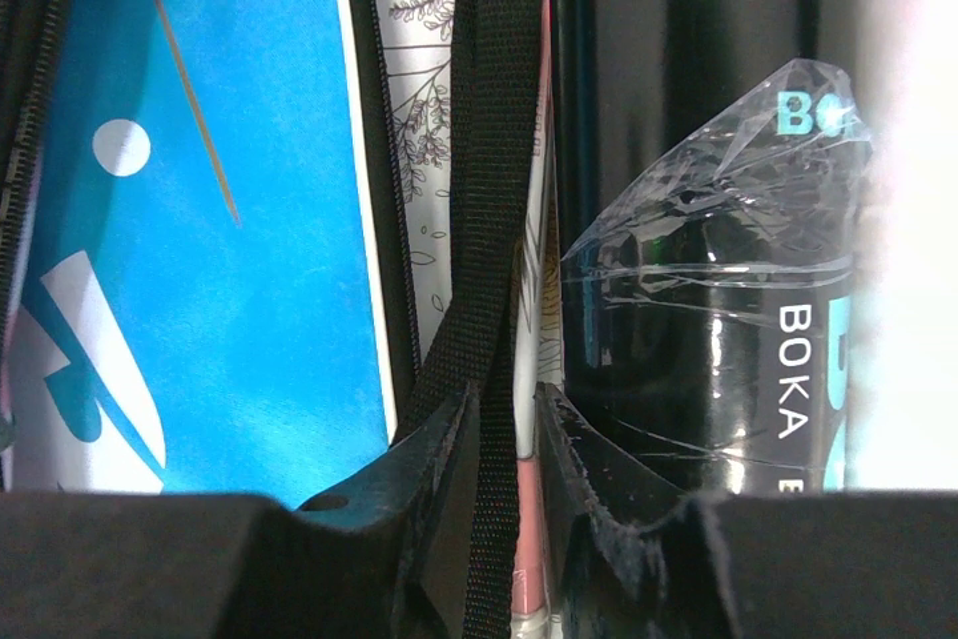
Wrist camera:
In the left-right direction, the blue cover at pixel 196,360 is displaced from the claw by nine centimetres left.
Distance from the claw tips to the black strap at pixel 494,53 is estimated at nine centimetres.
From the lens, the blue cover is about seventeen centimetres away.
